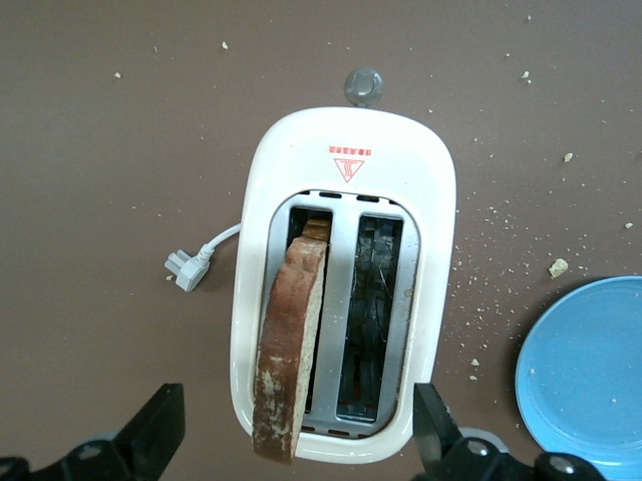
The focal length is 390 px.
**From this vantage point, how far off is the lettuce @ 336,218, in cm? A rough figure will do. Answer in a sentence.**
I can't find the lettuce in this picture.

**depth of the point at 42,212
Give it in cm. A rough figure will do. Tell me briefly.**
Looks like 41 cm.

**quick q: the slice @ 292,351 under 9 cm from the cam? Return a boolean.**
False

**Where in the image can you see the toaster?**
341,150

